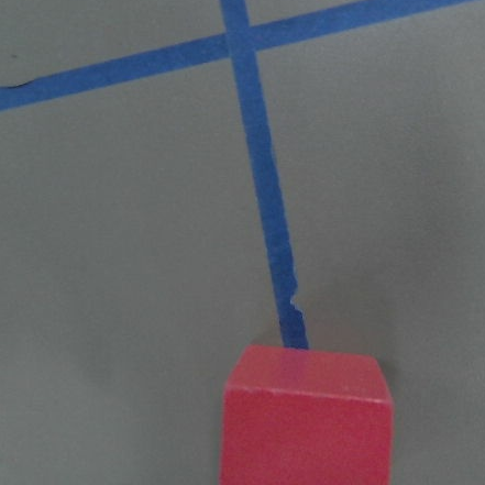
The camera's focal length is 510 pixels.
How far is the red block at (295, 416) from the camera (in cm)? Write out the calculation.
Real size ≈ 4.6 cm
Opposite edges: (224, 414), (392, 421)
Size in the image = √((392 - 224)² + (421 - 414)²) = 168 px
Depth = focal length · real size / size in the image = 510 · 4.6 / 168 = 14.0 cm
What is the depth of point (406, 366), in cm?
19.6
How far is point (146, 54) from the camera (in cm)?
20.7
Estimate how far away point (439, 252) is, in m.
0.194
